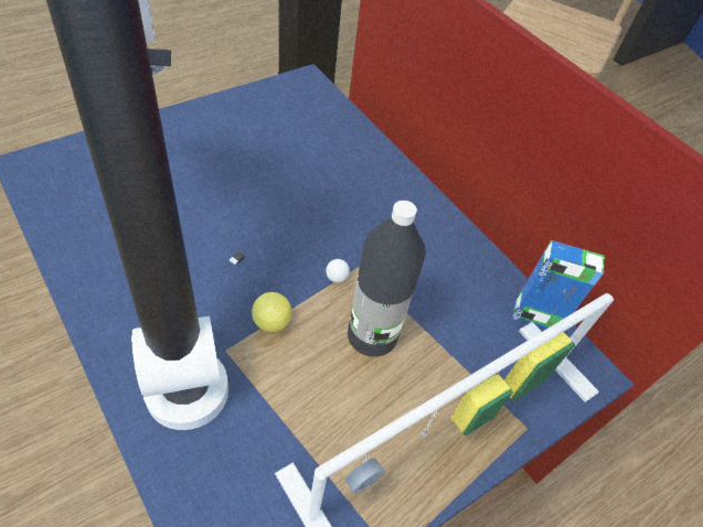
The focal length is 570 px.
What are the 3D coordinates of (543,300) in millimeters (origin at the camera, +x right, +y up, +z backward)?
(327, -64, -986)

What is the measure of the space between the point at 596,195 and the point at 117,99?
0.863 m

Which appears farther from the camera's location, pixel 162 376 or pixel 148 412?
pixel 148 412

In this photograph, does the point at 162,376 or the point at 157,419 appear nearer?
the point at 162,376

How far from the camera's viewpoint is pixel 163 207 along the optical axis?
0.611 m

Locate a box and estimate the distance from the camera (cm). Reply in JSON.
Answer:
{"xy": [557, 284], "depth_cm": 94.9}

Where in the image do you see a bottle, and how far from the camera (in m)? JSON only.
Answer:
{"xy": [385, 282], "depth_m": 0.803}

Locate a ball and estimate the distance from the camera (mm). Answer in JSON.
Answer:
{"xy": [338, 270], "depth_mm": 1021}

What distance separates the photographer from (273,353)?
3.105ft

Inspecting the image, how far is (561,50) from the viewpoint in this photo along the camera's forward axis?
7.189ft

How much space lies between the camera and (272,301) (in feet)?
3.053

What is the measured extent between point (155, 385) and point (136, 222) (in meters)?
0.258

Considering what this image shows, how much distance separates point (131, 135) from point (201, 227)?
0.568 metres

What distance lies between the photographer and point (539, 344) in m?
0.779

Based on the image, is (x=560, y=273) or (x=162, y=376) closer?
(x=162, y=376)

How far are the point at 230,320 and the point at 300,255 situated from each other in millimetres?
192

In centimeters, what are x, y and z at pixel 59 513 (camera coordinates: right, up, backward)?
(-74.8, -63.9, -142.2)

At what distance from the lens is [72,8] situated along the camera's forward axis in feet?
1.526

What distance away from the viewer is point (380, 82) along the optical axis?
1.504 m

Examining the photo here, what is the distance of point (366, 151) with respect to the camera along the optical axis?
1292 millimetres
